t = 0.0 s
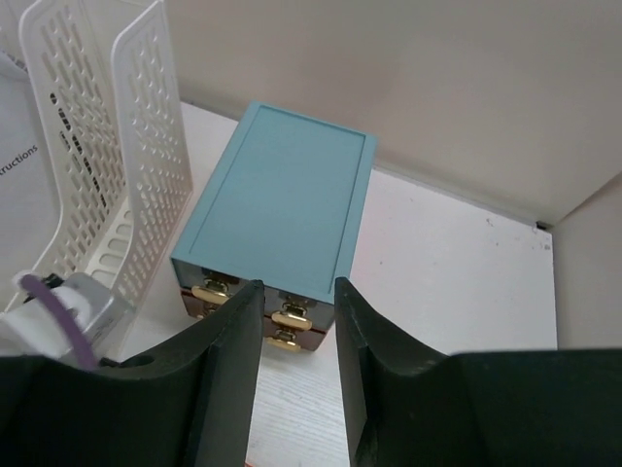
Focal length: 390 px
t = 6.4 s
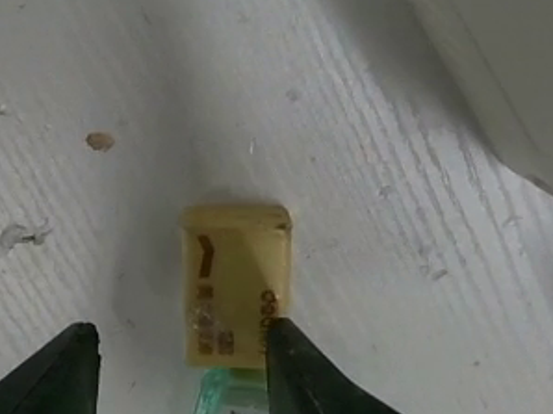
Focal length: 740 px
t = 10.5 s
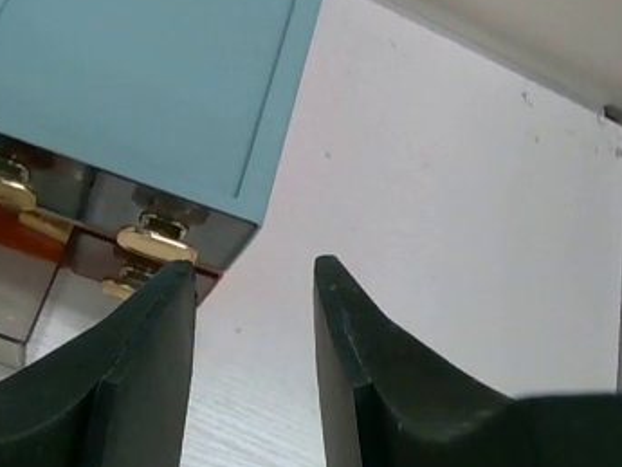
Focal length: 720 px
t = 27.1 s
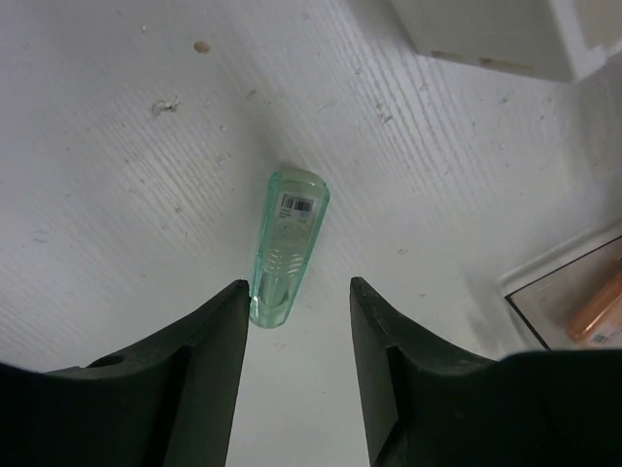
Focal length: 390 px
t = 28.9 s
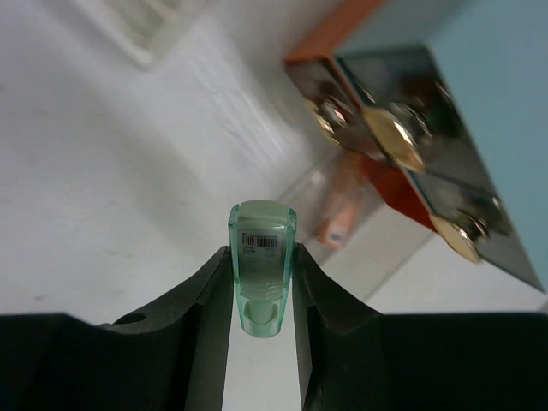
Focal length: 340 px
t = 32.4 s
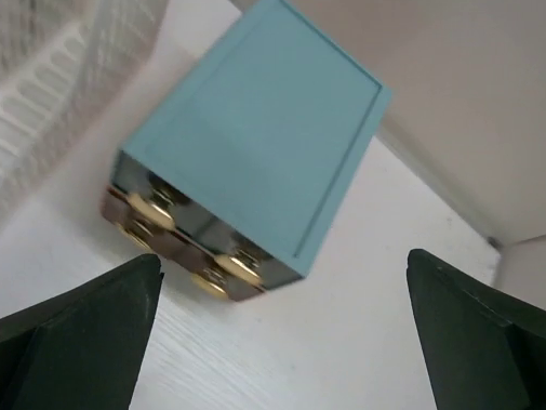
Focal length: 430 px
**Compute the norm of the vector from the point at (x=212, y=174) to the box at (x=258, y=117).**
about 69 mm

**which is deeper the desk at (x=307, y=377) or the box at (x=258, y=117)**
the desk

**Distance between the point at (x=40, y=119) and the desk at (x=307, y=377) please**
about 371 mm

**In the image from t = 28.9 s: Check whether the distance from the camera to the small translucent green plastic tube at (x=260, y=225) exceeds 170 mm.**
nope

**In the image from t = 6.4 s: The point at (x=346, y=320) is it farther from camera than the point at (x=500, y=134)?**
yep

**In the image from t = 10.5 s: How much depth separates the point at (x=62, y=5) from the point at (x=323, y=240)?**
about 172 mm

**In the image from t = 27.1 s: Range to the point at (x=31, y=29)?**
about 136 mm

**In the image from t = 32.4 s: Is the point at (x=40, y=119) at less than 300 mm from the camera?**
nope

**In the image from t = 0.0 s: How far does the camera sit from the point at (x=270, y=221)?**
about 381 mm

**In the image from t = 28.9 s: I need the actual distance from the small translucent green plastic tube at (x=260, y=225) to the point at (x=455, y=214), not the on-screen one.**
about 130 mm

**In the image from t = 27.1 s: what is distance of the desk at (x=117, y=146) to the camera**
about 158 mm

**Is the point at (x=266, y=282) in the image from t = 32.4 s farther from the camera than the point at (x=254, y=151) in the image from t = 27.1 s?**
yep

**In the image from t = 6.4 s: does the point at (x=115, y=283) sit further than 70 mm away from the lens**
yep

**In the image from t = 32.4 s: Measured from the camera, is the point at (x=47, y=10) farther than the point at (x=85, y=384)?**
yep

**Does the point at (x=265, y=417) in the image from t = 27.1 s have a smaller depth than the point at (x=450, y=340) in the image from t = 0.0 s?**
yep

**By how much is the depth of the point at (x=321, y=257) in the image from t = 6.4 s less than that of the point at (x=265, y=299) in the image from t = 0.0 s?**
208 mm

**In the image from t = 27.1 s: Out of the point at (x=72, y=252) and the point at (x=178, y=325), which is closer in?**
the point at (x=178, y=325)

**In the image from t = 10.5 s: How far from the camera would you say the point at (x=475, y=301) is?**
about 528 mm

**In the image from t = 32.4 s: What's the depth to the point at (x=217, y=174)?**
about 318 mm

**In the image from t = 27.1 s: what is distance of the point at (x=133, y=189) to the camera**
about 168 mm

